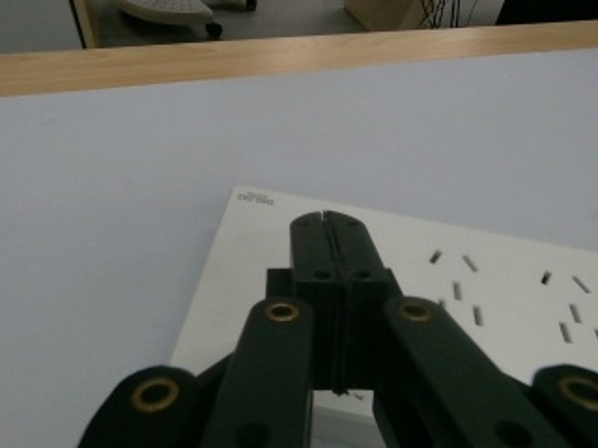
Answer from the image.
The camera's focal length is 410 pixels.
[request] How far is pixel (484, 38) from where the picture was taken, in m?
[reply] 0.428 metres
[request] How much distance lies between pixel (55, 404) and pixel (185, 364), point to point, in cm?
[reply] 5.1 centimetres
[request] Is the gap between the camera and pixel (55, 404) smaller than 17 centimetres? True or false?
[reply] true
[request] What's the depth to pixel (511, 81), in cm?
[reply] 32.5 centimetres
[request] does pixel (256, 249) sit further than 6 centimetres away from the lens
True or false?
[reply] true
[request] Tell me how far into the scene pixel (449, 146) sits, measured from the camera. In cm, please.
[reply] 25.7 centimetres
